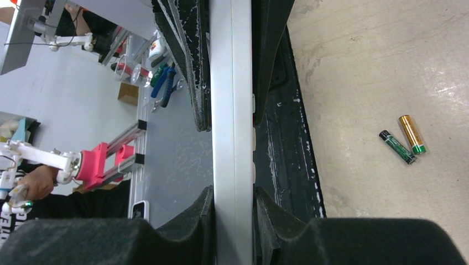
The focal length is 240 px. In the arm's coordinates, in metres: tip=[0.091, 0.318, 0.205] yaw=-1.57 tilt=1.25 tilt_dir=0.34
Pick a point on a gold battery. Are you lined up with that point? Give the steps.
Gold battery: at (409, 129)
Going straight down, the gripper lands at: (353, 192)
Error right in the picture: about 0.068 m
Error up in the picture: about 0.060 m
Picture right, in the arm's axes = (cos(yaw), sin(yaw)) = (cos(-1.57), sin(-1.57)) = (0.001, -1.000)
Picture up, in the arm's axes = (-sin(yaw), cos(yaw)) = (1.000, 0.001)
Move = error right * picture right + error up * picture up = 0.068 * (0.001, -1.000) + 0.060 * (1.000, 0.001) = (0.060, -0.068) m
Target = tip + move = (0.091, 0.318) + (0.060, -0.068) = (0.151, 0.250) m
Distance to move = sqrt(0.060^2 + (-0.068)^2) = 0.091 m
Lined up (within 0.02 m)? 0.091 >= 0.02, so no
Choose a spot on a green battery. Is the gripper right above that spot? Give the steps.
Green battery: at (388, 138)
Going straight down, the gripper lands at: (353, 192)
Error right in the picture: about 0.048 m
Error up in the picture: about 0.055 m
Picture right, in the arm's axes = (cos(yaw), sin(yaw)) = (cos(-1.57), sin(-1.57)) = (0.001, -1.000)
Picture up, in the arm's axes = (-sin(yaw), cos(yaw)) = (1.000, 0.001)
Move = error right * picture right + error up * picture up = 0.048 * (0.001, -1.000) + 0.055 * (1.000, 0.001) = (0.055, -0.048) m
Target = tip + move = (0.091, 0.318) + (0.055, -0.048) = (0.146, 0.270) m
Distance to move = sqrt(0.055^2 + (-0.048)^2) = 0.073 m
Lined up (within 0.02 m)? 0.073 >= 0.02, so no
